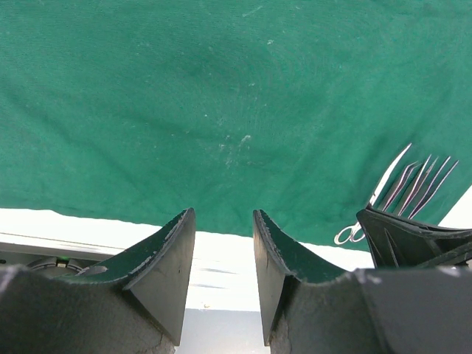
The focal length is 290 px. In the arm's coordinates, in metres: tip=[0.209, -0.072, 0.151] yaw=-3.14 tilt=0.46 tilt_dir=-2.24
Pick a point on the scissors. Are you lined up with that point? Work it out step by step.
Scissors: at (352, 228)
Where the gripper would land: (187, 127)
Gap right in the picture ≈ 0.217 m
Gap up in the picture ≈ -0.170 m
Picture right, in the arm's axes = (cos(yaw), sin(yaw)) = (cos(-3.14), sin(-3.14)) = (-1.000, -0.002)
Picture up, in the arm's axes = (-sin(yaw), cos(yaw)) = (0.002, -1.000)
Move = gap right × picture right + gap up × picture up = 0.217 × (-1.000, -0.002) + (-0.170) × (0.002, -1.000) = (-0.217, 0.170) m
Target = tip + move = (0.209, -0.072) + (-0.217, 0.170) = (-0.008, 0.098) m
Distance to move = √((-0.217)² + 0.170²) = 0.276 m
Lined up (within 0.02 m)? 0.276 ≥ 0.02, so no
